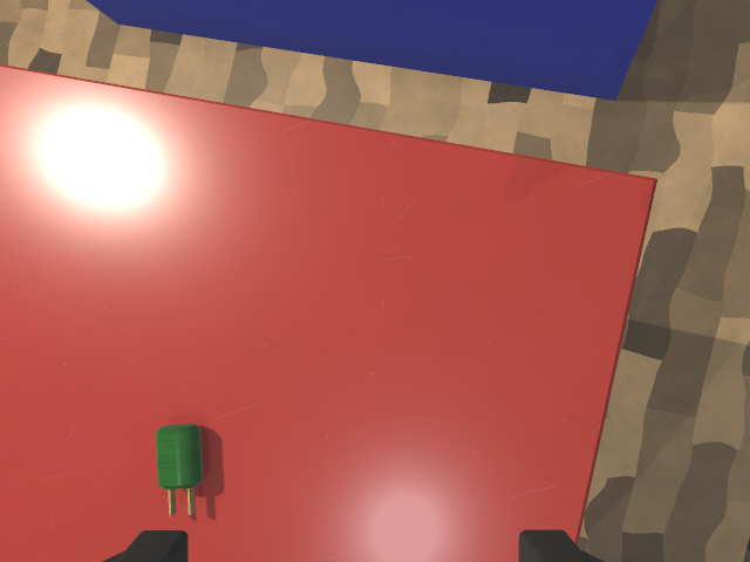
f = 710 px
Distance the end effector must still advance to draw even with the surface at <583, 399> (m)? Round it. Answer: approximately 0.27 metres
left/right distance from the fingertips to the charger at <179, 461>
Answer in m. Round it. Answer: left by 0.11 metres
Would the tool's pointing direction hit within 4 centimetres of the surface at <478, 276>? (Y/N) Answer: N
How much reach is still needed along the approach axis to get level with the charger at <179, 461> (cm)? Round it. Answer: approximately 30 centimetres
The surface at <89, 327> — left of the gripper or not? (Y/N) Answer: Y
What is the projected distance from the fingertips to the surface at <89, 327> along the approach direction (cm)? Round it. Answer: approximately 34 centimetres
